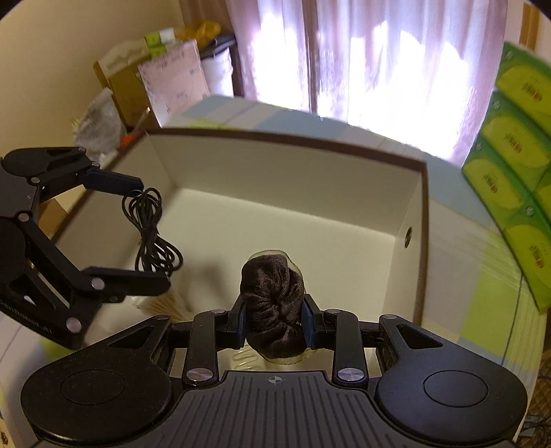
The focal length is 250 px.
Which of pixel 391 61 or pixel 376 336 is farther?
pixel 391 61

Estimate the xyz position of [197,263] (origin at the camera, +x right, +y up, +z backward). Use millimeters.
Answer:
(-86, -28, -287)

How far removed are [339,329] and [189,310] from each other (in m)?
0.21

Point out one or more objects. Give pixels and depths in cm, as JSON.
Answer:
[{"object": "table", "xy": [488, 293], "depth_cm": 21.6}, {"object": "dark velvet scrunchie", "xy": [271, 303], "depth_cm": 11.6}, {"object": "open cream box", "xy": [418, 241], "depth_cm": 16.5}]

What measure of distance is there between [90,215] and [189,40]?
119.5 centimetres

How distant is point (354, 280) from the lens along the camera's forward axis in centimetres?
25.3

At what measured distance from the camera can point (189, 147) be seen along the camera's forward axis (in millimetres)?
279

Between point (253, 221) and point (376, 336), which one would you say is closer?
point (376, 336)

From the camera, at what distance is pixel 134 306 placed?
25.9cm

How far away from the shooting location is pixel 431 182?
31.9cm

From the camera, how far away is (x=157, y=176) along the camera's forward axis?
0.33 m

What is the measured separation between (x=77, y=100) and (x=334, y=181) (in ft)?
5.39

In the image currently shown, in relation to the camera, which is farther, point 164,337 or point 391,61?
point 391,61

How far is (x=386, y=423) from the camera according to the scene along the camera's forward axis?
40 mm

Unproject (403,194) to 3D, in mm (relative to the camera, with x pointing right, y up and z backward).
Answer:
(124, 42, -219)

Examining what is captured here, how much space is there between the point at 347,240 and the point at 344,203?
0.140 feet

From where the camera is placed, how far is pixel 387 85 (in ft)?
3.05

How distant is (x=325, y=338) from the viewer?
9.1 cm
